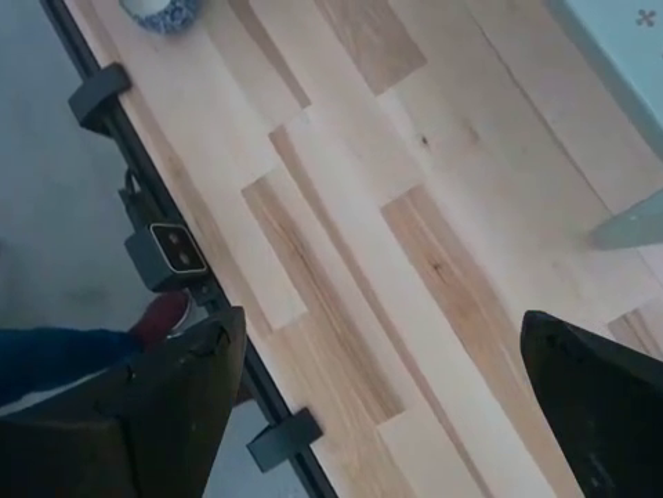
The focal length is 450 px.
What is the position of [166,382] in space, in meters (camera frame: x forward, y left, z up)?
(0.069, 0.025, -0.020)

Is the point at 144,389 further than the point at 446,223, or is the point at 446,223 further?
the point at 446,223

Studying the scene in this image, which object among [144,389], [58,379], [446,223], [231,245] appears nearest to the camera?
[144,389]

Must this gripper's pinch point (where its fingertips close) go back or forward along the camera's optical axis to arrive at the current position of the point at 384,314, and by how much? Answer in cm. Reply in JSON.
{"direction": "forward", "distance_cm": 23.0}

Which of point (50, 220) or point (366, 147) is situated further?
point (50, 220)

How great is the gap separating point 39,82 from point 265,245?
1.592m

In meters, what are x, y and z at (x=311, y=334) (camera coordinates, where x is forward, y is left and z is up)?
(0.353, 0.015, -0.067)

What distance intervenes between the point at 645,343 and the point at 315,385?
235 mm

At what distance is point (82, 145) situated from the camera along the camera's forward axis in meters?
1.473

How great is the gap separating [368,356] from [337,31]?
10.00 inches

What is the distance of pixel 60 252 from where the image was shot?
1487 mm

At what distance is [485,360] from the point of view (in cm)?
31.9

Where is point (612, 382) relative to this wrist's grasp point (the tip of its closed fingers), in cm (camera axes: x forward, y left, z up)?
(-3.5, -3.4, -0.3)

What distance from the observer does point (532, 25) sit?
1.030 feet

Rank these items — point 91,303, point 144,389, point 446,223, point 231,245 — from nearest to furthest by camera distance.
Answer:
point 144,389 < point 446,223 < point 231,245 < point 91,303

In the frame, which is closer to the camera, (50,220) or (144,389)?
(144,389)

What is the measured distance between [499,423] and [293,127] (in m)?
0.272

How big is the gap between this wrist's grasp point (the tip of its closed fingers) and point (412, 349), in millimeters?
235

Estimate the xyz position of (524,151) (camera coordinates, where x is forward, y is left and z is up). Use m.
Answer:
(0.314, -0.137, 0.069)

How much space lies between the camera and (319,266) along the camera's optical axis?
1.155ft

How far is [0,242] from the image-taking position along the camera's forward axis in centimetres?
155.9

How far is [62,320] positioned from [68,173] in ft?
1.578

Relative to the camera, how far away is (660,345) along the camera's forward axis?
0.290m

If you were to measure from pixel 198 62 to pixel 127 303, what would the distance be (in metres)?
1.201

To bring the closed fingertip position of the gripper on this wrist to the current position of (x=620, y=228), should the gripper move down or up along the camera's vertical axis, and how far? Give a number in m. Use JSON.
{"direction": "up", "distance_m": 0.031}

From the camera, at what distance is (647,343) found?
292 mm

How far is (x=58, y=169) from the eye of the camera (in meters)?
1.497
